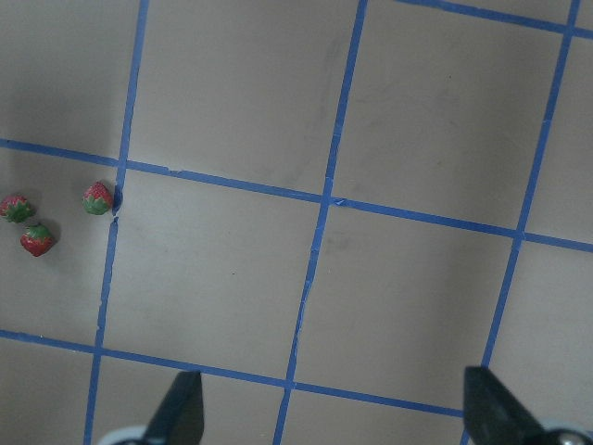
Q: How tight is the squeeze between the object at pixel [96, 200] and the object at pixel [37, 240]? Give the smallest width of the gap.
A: 0.060 m
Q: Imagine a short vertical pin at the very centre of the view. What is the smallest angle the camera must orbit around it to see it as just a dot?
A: 8 deg
